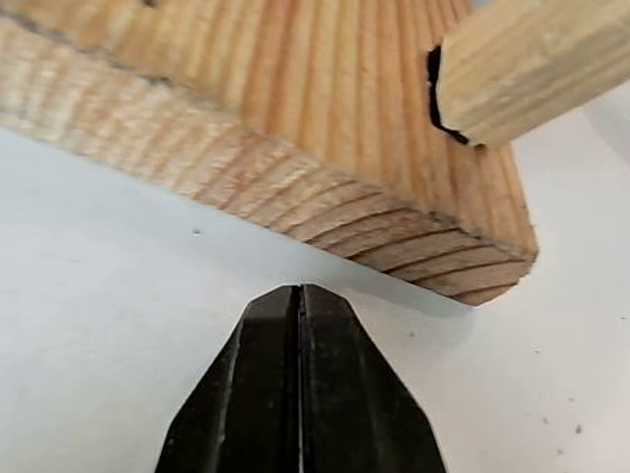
Not the pixel distance, the real one: how far is pixel (261, 396) from pixel (69, 203)?
(A) 5.9 cm
(B) 3.8 cm
A
What's the depth to pixel (69, 203)?
(A) 8.7 cm
(B) 4.2 cm
(C) 18.1 cm
A
Depth to pixel (475, 249), please.
(A) 4.5 cm
(B) 7.2 cm
(C) 11.5 cm
(D) 18.2 cm
C
What's the distance from my viewpoint to pixel (370, 298)?
(A) 11.4 cm
(B) 19.1 cm
A
How far is pixel (261, 396) from me, looking through this camera?
(A) 4.3 cm
(B) 6.1 cm
B
